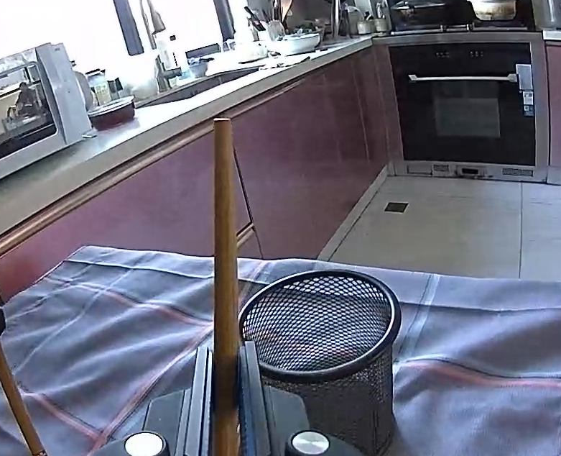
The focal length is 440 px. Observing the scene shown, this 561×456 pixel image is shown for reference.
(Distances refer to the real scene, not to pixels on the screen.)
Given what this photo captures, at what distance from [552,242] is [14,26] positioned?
7.261ft

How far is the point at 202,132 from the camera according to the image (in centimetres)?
106.0

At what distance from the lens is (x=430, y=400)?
10.75 inches

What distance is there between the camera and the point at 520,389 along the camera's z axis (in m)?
0.256

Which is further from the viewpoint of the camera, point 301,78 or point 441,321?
point 301,78

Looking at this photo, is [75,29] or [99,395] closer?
[99,395]

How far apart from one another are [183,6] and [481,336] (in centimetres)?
217.4

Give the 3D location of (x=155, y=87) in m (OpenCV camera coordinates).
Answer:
(-0.456, -0.533, 1.551)

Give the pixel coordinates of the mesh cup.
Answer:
(324, 366)

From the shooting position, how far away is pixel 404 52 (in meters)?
2.118

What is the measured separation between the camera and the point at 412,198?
2200mm

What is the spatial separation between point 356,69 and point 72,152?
4.953 ft

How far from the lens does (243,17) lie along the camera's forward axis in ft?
7.245

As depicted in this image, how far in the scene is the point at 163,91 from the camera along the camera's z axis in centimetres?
155.1

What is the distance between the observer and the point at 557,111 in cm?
185.2

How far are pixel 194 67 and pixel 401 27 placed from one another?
121.4cm

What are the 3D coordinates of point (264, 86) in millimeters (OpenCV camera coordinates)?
(-41, -431, 1302)

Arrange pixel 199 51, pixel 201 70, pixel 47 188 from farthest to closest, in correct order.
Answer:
pixel 199 51, pixel 201 70, pixel 47 188

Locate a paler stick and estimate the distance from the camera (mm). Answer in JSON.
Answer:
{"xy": [227, 244], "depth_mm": 112}
